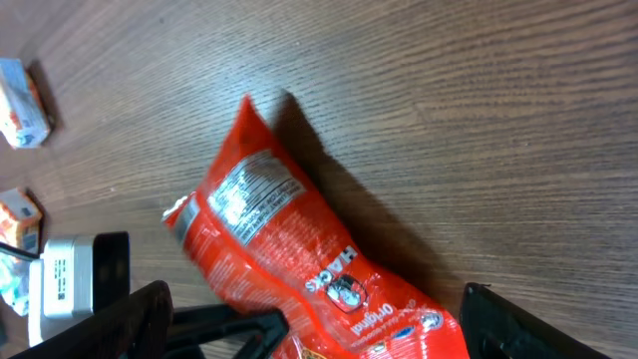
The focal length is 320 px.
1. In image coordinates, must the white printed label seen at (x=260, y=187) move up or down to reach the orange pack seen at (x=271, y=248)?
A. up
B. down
B
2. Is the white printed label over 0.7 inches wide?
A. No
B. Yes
B
